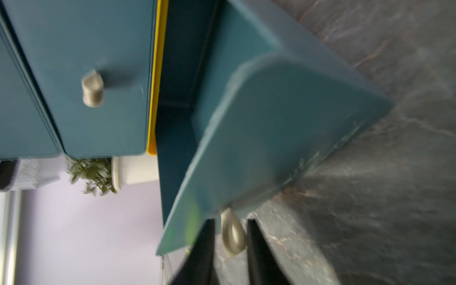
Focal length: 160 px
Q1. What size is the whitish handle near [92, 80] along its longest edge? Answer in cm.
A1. In real life, the whitish handle near [92, 80] is about 2.5 cm long.

